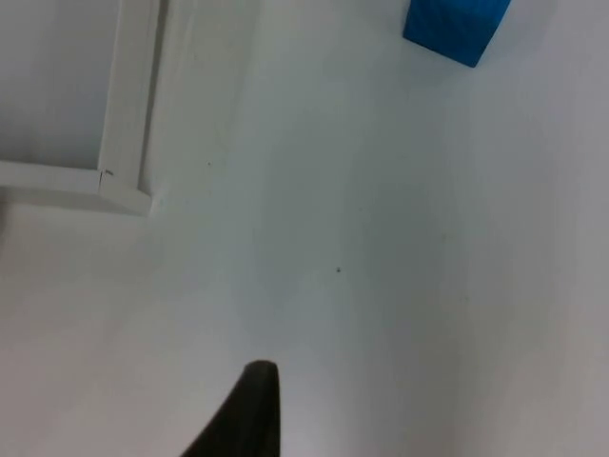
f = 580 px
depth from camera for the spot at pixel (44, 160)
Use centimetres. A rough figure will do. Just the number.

35

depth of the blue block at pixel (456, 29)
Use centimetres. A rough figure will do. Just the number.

32

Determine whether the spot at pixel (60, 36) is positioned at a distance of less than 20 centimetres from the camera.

No.

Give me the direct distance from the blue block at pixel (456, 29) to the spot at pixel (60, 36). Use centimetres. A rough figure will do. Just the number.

24

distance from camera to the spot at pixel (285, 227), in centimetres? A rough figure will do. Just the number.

34

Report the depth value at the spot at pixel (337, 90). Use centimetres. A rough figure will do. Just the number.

35

